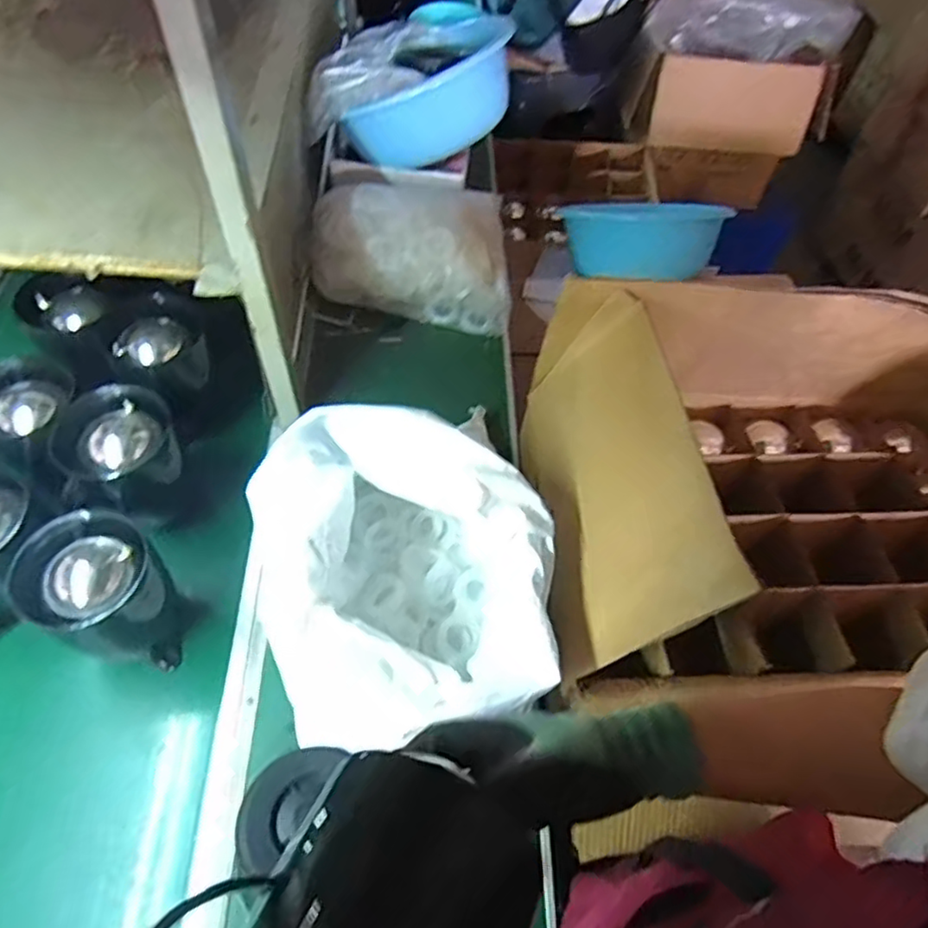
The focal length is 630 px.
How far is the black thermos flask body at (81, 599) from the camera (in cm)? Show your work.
Edge pixels: (0, 600), (183, 600)
Actual span ≈ 20.8 cm
Span in the image = 183 − 0 = 183 px
Depth = focal length × actual span ÷ span in the image = 630 × 20.8 ÷ 183 = 71.6 cm
